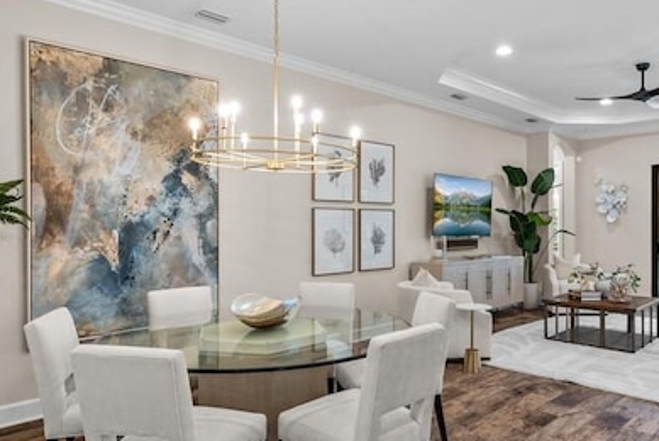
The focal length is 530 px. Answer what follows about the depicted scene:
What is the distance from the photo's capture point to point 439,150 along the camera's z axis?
6.56 metres

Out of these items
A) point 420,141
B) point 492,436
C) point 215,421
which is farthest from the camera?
point 420,141

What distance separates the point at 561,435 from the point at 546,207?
5.48m

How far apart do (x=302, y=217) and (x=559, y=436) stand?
2.93 m

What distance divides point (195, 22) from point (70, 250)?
1.93 meters

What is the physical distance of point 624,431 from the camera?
3.07 m

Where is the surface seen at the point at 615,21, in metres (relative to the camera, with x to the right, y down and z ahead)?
(2.26, -1.57, 4.00)

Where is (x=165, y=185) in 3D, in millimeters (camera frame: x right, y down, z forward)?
(-1228, -256, 4192)

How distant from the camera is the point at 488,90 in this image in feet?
20.3

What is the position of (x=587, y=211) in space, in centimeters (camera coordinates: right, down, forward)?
(432, -16, 841)

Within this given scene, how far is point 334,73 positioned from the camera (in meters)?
5.34

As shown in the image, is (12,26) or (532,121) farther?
(532,121)

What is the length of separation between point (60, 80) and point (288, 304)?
224cm

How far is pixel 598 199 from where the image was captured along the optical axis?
824 cm

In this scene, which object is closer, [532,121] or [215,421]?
[215,421]

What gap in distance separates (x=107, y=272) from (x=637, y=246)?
295 inches

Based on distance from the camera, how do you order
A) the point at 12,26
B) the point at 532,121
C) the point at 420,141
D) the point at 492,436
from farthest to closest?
the point at 532,121 → the point at 420,141 → the point at 12,26 → the point at 492,436

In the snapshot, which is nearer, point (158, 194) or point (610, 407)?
point (610, 407)

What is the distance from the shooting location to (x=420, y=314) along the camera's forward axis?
3.16 m

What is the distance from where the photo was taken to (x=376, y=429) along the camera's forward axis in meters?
2.03

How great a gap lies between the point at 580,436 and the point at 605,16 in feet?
10.1

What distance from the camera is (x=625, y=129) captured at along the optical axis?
788 cm

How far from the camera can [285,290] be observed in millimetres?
4874
